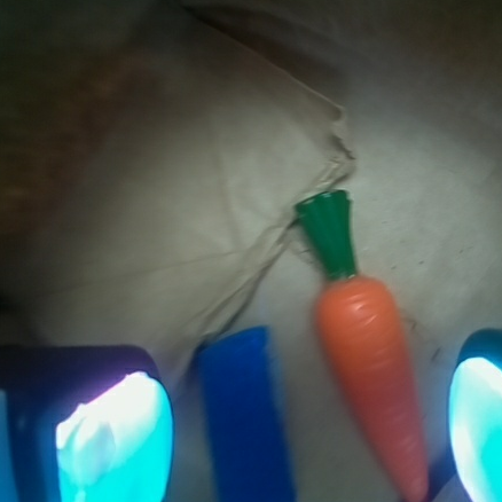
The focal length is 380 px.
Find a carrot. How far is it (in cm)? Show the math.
Pixel: (358, 316)
Edge pixels: (330, 363), (403, 337)
Span in the image = √((403 - 330)² + (363 - 337)²) = 77 px
Physical span ≈ 2.8 cm
Distance = focal length × physical span / span in the image = 380 × 2.8 / 77 = 13.8 cm
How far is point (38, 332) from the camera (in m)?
0.160
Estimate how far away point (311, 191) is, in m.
0.153
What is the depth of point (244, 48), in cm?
15.7
